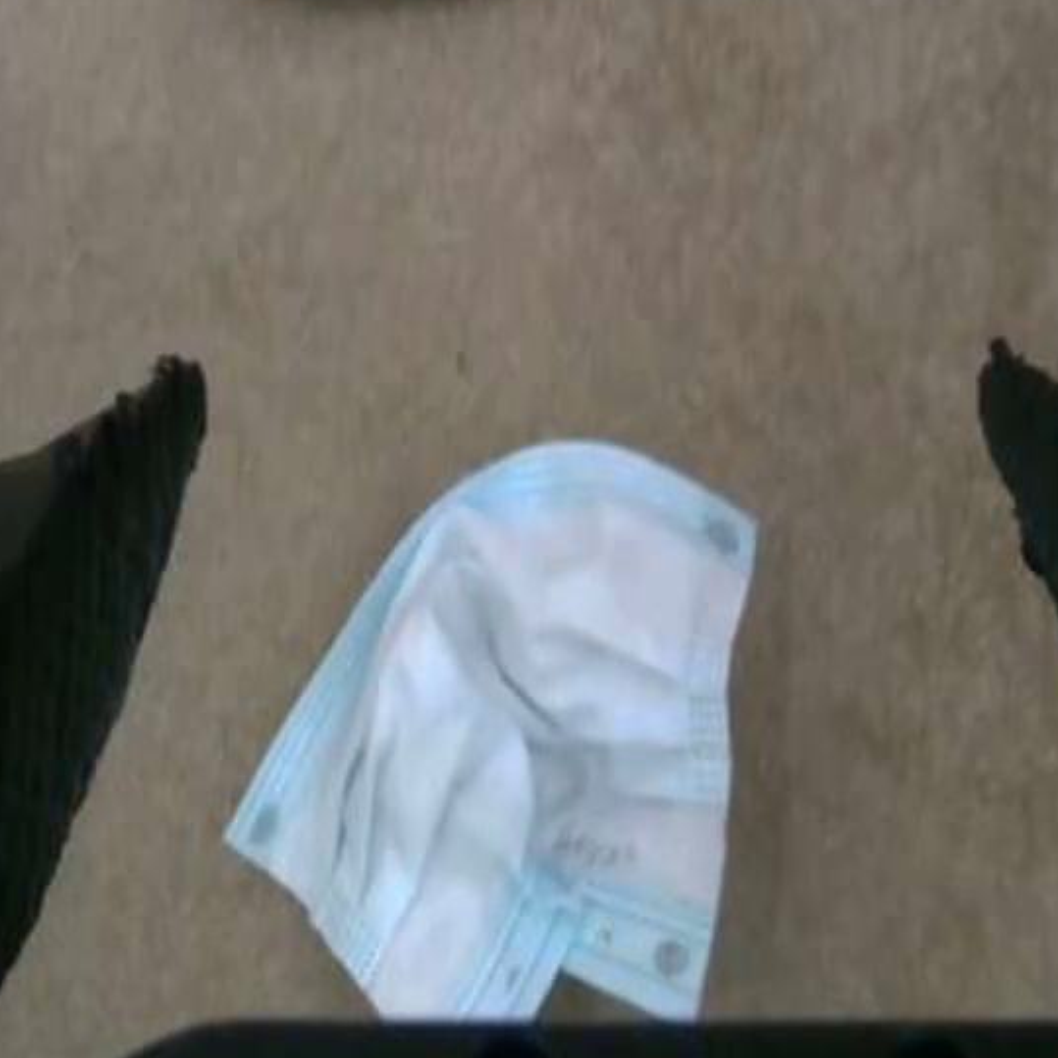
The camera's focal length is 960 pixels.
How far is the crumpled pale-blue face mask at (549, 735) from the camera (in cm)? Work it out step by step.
True size: about 11.0 cm
Edges: (294, 710), (731, 753)
Size in the image = sqrt((731 - 294)^2 + (753 - 710)^2) = 439 px
Distance from the camera = focal length * true size / size in the image = 960 * 11.0 / 439 = 24.1 cm
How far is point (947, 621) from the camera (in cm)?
24.8
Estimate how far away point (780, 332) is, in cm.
27.2
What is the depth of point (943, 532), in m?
0.254
